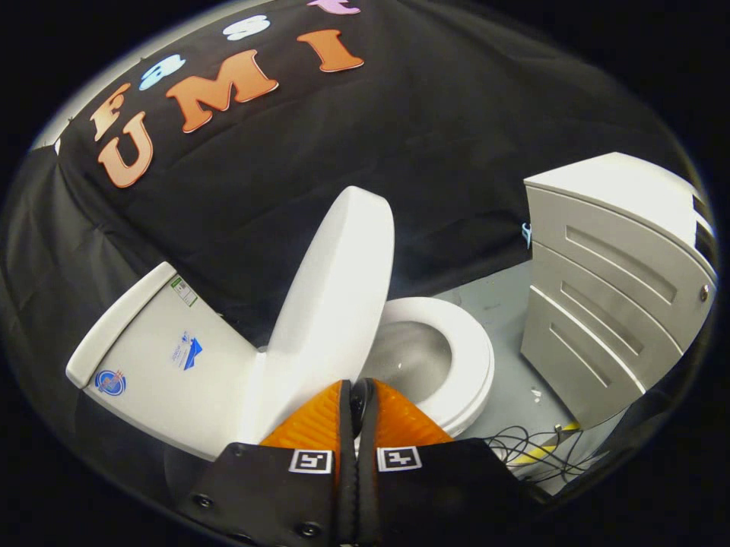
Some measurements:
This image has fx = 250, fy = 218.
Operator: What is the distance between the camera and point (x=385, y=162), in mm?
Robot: 931 millimetres.
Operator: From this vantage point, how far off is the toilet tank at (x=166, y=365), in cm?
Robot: 30.7 centimetres.
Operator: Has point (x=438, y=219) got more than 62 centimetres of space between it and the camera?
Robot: Yes.
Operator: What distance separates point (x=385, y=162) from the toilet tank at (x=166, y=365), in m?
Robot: 1.063 metres.
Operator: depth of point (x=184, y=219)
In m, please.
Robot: 0.858 metres.
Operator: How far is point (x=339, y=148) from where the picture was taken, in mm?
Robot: 860 millimetres.
